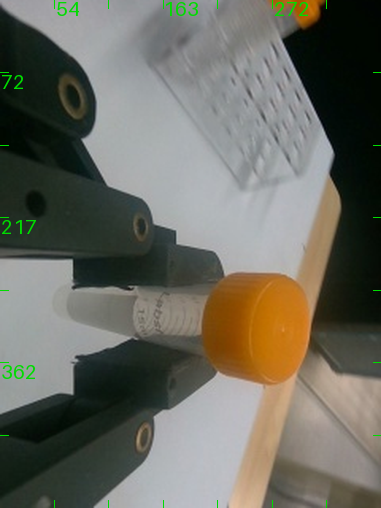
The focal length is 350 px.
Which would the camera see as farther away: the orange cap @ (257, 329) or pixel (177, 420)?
Pixel (177, 420)
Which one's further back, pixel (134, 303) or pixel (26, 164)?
Pixel (134, 303)
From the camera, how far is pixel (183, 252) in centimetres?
8.2 centimetres
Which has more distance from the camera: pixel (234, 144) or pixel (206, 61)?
Pixel (234, 144)
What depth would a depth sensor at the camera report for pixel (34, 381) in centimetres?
20.9 centimetres
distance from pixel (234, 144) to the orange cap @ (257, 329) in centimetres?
34.1 centimetres
